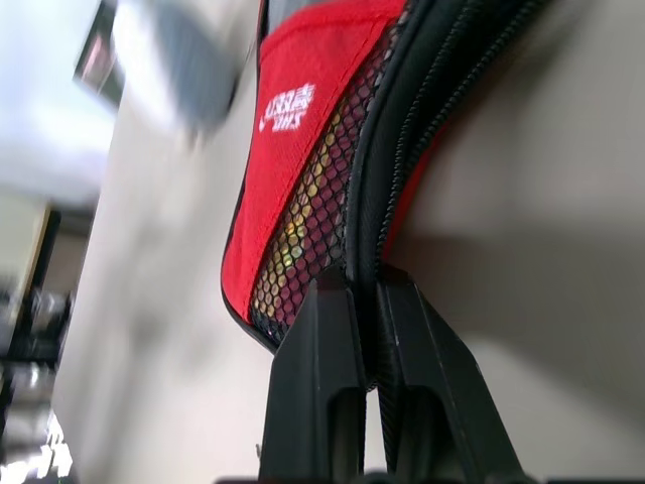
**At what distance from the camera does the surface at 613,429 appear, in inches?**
about 3.2 inches

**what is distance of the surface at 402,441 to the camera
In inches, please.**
about 2.6 inches

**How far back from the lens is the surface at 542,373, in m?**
about 0.091 metres

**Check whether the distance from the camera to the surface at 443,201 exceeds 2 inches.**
yes

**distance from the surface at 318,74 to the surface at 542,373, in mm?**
about 102 millimetres

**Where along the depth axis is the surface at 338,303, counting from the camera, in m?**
about 0.074 metres

